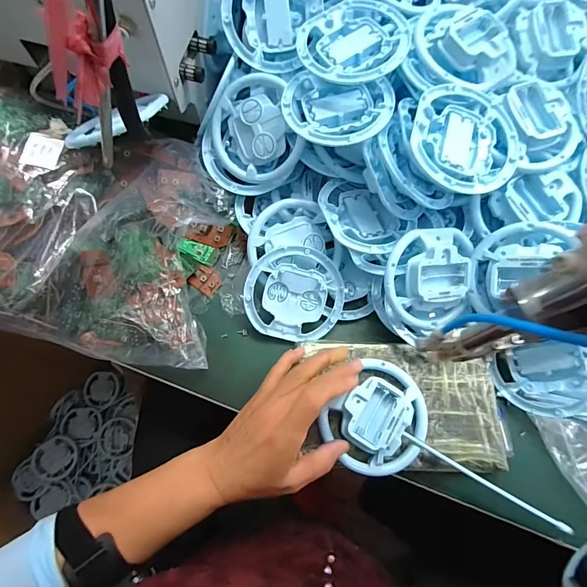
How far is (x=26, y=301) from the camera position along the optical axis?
0.330 m

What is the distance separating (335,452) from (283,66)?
382mm

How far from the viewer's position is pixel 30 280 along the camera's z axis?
1.060ft

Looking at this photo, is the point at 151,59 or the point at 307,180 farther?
the point at 307,180

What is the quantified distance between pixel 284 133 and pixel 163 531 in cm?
38.0

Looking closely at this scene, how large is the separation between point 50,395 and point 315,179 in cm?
91.2

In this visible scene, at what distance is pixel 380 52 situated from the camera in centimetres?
36.3

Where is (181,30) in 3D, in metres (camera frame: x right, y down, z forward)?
(-0.111, -0.260, 0.372)

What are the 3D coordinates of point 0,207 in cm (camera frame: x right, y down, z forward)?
(-26.6, -7.8, 34.3)

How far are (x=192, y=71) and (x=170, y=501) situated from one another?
40.8cm

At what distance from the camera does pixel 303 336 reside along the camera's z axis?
0.410 meters

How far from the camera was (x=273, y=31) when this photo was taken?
1.273 feet

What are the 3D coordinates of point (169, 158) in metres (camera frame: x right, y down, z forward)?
(-0.140, -0.153, 0.425)

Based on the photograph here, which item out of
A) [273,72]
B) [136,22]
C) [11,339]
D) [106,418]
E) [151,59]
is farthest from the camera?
[106,418]

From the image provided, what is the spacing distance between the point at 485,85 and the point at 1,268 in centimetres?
47.5

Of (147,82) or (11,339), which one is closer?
(147,82)

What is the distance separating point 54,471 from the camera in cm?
94.3

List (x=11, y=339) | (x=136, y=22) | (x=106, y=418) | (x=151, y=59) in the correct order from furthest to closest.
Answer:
(x=106, y=418)
(x=11, y=339)
(x=151, y=59)
(x=136, y=22)

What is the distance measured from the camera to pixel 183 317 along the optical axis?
0.395 metres

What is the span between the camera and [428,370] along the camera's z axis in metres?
0.391

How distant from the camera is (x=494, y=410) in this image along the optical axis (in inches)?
15.04

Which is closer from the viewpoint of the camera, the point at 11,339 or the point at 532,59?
the point at 532,59

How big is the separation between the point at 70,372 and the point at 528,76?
111.2 cm
